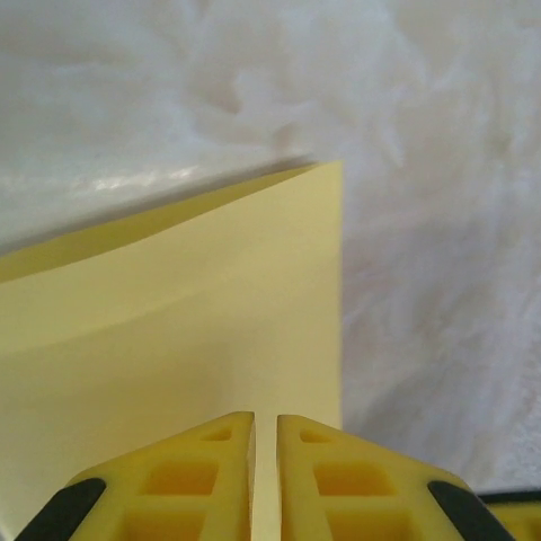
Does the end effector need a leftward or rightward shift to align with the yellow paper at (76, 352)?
Left

